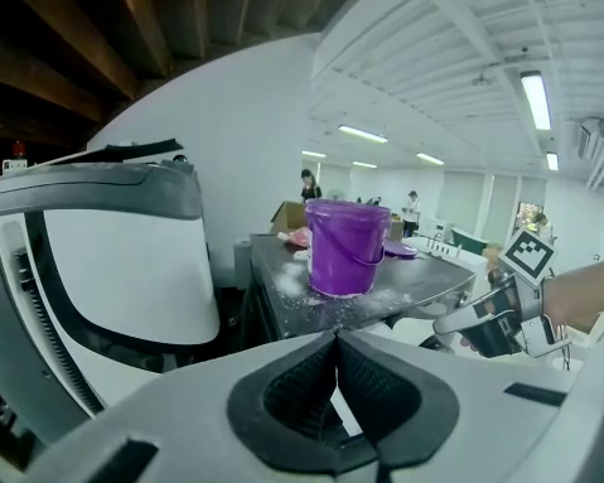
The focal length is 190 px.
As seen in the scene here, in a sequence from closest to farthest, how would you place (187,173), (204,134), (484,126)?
(187,173) → (204,134) → (484,126)

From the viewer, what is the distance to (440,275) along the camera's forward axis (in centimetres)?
44.2

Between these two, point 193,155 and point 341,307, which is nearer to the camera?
point 341,307

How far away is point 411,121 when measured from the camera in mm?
2808

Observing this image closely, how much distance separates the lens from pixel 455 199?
477.8cm

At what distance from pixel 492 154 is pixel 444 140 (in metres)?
1.388

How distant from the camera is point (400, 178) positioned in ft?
17.430

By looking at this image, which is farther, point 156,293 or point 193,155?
point 193,155

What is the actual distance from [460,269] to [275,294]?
0.577 m

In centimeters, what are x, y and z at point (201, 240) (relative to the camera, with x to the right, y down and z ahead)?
(-23.3, -0.2, 42.5)

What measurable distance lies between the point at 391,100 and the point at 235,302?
132.77 inches

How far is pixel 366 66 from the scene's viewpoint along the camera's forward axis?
169.0 cm

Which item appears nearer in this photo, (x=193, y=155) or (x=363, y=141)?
(x=193, y=155)

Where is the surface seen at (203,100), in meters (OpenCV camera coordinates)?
(-0.736, -1.000, 1.133)

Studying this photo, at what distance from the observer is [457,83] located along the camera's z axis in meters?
1.438

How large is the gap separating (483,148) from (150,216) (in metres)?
5.303

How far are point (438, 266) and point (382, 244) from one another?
1.097 ft

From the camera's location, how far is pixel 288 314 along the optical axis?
11.18 inches

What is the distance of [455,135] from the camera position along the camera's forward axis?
9.043ft

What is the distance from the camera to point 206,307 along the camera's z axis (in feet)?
1.326

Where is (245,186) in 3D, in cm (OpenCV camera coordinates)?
(-45.3, -43.4, 146.9)

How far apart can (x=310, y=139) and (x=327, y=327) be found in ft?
15.921

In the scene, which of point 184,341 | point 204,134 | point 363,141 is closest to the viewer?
point 184,341
